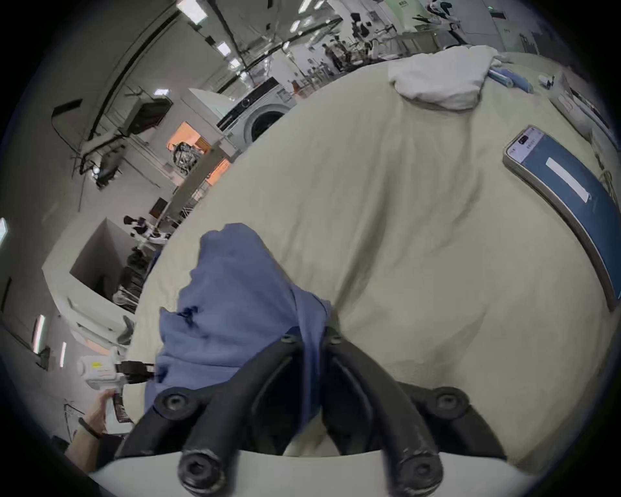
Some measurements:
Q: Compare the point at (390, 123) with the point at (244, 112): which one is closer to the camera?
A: the point at (390, 123)
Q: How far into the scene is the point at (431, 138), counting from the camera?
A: 132 millimetres
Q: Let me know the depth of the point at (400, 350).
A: 83 millimetres
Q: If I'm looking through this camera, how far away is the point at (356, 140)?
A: 204 millimetres
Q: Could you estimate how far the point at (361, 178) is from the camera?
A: 163 millimetres
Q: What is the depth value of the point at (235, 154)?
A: 1287 millimetres
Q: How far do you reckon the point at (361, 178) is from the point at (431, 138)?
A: 86 millimetres
